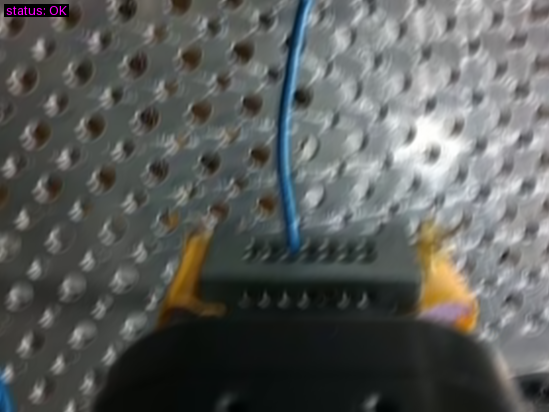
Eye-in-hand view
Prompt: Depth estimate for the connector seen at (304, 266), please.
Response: about 11.2 centimeters

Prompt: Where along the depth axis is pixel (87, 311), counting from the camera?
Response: about 25.3 centimeters

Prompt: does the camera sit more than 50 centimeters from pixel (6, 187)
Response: no

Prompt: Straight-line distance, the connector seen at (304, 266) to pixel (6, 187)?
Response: about 17.3 centimeters

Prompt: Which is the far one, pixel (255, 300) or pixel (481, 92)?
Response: pixel (481, 92)

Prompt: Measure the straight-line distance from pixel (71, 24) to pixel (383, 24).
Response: about 12.2 centimeters

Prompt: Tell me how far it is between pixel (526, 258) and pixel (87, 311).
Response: about 19.5 centimeters

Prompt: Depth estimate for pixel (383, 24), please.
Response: about 24.2 centimeters

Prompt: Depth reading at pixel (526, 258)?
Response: about 26.3 centimeters

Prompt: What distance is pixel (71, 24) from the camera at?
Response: about 23.7 centimeters

